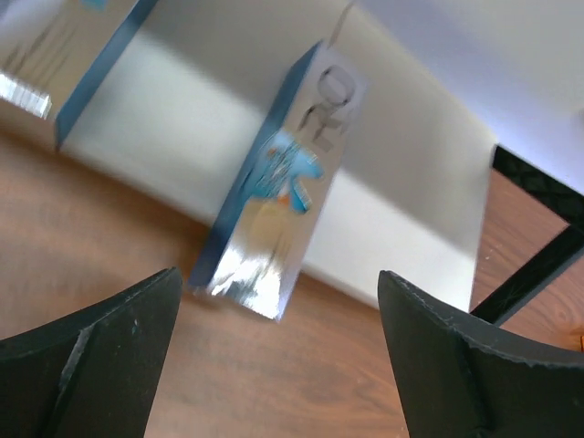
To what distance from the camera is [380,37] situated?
33.6 cm

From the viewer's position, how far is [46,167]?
8.20 inches

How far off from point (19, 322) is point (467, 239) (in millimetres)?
362

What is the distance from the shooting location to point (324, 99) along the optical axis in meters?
0.236

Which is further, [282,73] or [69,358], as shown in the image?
[282,73]

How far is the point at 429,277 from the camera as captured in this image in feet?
1.041

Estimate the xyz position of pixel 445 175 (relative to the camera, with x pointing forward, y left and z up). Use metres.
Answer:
(0.354, -0.147, 0.046)

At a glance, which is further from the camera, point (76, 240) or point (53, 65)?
point (76, 240)

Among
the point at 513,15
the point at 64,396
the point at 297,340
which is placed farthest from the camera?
the point at 513,15

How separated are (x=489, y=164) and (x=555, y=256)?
12.8cm

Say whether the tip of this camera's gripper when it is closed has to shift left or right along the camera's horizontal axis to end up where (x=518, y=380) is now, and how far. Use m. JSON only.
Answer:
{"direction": "right", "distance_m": 0.043}

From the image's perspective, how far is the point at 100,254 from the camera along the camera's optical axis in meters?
0.215

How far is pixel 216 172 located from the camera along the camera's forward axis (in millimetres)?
233

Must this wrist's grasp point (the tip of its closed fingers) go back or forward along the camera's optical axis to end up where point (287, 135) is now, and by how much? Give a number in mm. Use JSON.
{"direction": "forward", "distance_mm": 69}

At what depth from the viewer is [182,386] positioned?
0.742 feet

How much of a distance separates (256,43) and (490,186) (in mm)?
336

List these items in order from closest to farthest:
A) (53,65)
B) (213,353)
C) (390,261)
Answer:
(53,65) < (213,353) < (390,261)

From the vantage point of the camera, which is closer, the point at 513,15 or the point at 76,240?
the point at 76,240

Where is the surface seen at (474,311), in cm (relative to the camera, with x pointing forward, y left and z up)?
(35.5, -17.7, -9.0)

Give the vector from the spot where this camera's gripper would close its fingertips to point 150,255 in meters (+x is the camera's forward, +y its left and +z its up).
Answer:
(0.081, 0.088, 0.002)

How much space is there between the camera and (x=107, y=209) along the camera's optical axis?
0.221 m

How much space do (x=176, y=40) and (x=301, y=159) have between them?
11.9cm

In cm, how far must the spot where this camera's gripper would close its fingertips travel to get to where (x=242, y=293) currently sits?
4.5

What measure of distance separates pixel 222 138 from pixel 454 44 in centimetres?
28.7

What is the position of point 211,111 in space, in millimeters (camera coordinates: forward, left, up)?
(239, 58, 74)

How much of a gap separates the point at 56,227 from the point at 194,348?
0.112 m

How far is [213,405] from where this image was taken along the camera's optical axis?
0.234 m
